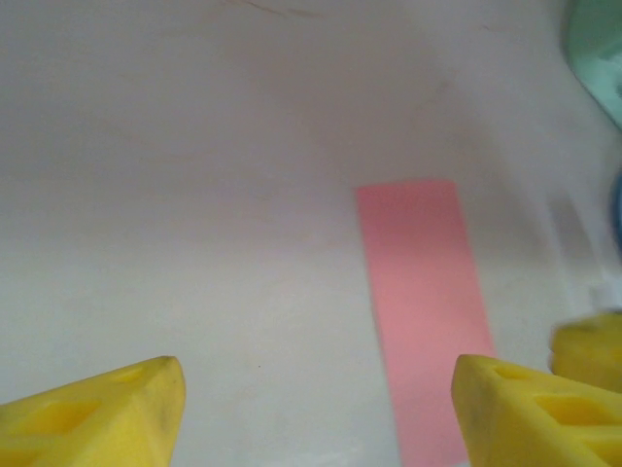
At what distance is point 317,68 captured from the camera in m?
0.265

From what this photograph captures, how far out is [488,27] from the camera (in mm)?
370

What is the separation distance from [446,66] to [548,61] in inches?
6.58

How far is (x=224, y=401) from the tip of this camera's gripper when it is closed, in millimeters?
130

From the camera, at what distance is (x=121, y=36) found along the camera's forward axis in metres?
0.207

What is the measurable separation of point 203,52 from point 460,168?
0.215 meters

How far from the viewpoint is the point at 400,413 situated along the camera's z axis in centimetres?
25.2

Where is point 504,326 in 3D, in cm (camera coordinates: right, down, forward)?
(15.9, 7.7, 31.2)

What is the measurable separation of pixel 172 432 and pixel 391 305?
19.4 centimetres

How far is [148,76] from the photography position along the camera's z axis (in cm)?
21.1

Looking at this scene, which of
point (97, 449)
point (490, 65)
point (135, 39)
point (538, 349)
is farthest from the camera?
point (490, 65)

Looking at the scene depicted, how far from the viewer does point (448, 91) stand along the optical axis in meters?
0.326

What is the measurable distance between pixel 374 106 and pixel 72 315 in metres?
0.233

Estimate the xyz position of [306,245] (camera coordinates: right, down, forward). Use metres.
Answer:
(-0.003, 0.008, 0.239)

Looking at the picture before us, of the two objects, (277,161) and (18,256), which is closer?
(18,256)

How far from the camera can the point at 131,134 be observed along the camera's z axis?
7.93 inches

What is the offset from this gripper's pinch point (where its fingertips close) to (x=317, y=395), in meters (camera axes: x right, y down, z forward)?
(0.002, 0.062, 0.133)

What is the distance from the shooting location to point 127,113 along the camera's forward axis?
20.3 cm

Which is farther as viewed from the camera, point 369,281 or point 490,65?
point 490,65

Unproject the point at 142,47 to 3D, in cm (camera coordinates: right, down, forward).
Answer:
(-9.4, -10.4, 21.1)

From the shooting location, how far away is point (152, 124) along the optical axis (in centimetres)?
20.7

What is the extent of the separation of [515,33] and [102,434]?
1.556 feet

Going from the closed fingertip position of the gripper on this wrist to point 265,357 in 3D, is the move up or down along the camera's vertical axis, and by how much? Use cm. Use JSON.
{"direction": "down", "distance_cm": 3.6}

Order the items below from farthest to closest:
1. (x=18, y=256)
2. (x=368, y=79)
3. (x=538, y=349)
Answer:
(x=538, y=349) → (x=368, y=79) → (x=18, y=256)

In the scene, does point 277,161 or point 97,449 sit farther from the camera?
point 277,161

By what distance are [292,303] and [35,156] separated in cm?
15.1

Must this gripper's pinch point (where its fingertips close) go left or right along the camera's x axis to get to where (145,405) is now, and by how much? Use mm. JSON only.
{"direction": "left", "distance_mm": 35}
